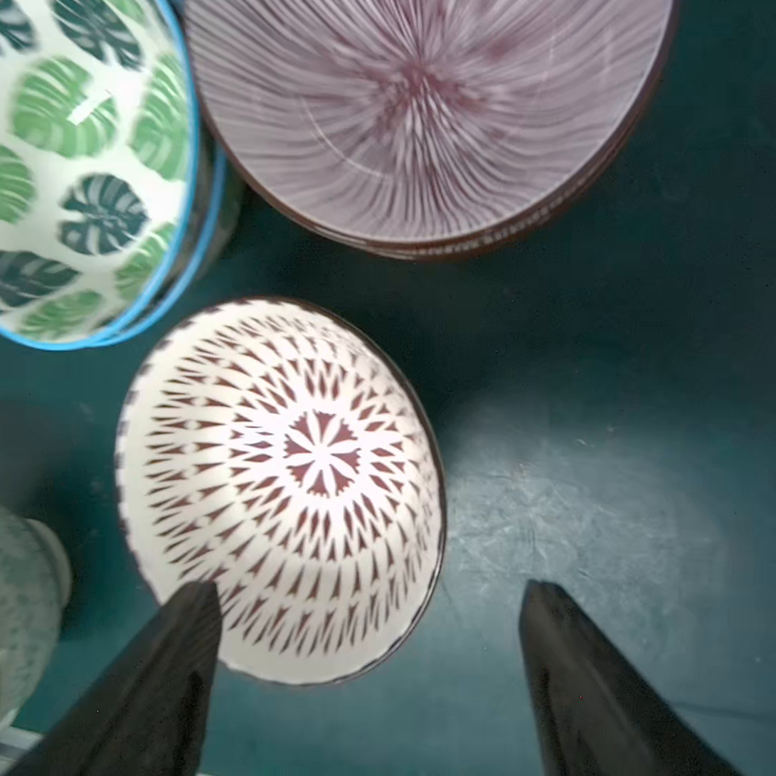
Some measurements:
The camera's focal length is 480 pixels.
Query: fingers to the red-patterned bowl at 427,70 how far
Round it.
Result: Approximately 15 centimetres
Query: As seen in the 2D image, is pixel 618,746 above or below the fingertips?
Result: Below
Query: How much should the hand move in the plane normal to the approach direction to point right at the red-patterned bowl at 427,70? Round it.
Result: Right 2 centimetres; up 9 centimetres
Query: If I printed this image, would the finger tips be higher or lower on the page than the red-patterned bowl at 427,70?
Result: Lower
